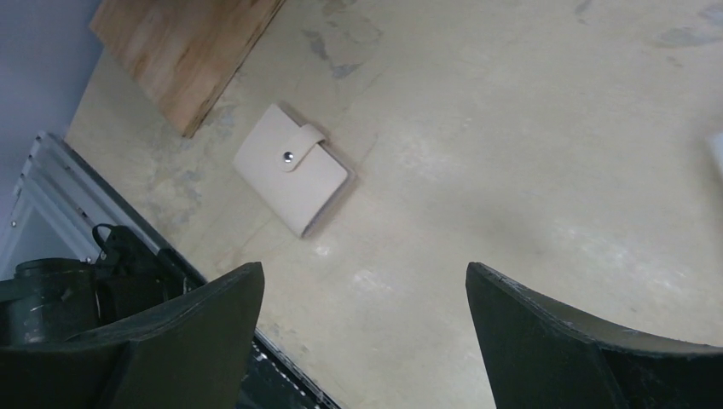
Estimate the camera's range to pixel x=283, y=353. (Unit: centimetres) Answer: Roughly 34.6 cm from the viewpoint.
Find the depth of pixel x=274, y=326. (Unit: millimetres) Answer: The camera is 348 mm from pixel x=274, y=326.
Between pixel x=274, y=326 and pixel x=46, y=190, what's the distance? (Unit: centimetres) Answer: ~39.3 cm
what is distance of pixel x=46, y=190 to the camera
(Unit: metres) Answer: It's about 0.488 m away.
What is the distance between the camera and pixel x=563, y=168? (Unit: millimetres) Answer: It's roughly 262 mm from the lens.
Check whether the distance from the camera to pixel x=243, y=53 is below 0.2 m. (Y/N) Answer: N
